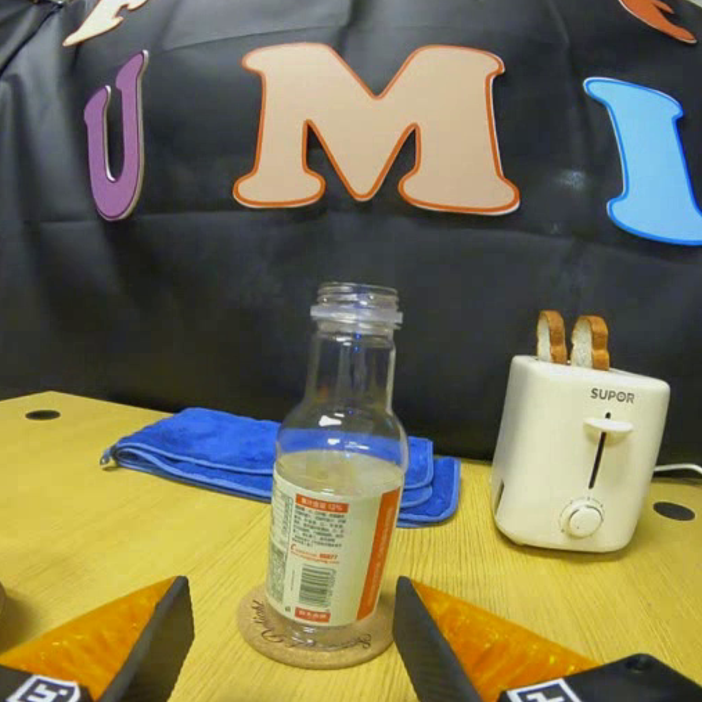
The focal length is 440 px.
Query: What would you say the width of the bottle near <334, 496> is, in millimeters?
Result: 54 mm
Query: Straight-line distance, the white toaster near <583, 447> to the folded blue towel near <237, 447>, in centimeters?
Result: 34.4 cm
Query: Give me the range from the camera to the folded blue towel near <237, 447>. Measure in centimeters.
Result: 47.7 cm
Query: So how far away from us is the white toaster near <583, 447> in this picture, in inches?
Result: 10.9 in
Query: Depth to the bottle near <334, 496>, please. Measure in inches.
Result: 6.7 in
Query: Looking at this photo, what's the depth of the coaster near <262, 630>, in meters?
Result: 0.203 m
